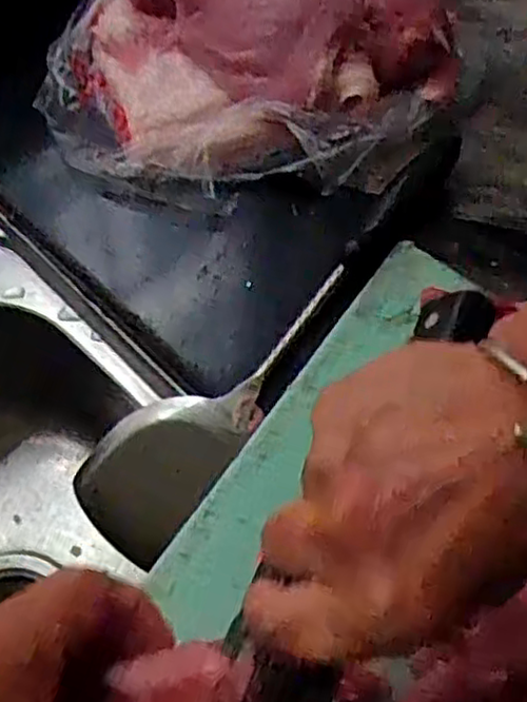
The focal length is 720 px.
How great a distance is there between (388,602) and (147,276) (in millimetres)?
281

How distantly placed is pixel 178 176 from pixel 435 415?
0.282 meters

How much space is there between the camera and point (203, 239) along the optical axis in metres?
0.445

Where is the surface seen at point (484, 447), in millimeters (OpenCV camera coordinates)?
(65, 28, 213)

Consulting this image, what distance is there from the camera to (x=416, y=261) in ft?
1.413

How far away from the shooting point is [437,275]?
0.430m

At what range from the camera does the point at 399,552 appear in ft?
0.690

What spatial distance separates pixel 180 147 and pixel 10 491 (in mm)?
311

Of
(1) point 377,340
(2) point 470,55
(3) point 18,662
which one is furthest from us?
(2) point 470,55

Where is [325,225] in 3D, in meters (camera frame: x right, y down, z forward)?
(0.040, -0.082, 0.463)

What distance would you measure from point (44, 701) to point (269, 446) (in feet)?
0.678

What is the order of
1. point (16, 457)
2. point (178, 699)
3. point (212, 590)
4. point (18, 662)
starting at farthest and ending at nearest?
1. point (16, 457)
2. point (212, 590)
3. point (178, 699)
4. point (18, 662)

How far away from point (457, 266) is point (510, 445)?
24.0cm

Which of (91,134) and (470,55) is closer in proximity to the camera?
(91,134)

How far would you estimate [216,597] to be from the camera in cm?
34.6

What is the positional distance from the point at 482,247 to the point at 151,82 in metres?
0.242

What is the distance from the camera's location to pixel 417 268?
42.9 cm

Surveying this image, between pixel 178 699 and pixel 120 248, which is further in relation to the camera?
pixel 120 248

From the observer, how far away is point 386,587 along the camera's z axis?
8.24 inches

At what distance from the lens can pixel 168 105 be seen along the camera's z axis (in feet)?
1.533

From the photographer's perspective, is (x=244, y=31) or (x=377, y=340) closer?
(x=377, y=340)

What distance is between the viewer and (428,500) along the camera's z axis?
0.212 meters

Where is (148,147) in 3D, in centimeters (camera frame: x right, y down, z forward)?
(-7.4, -13.1, 45.8)
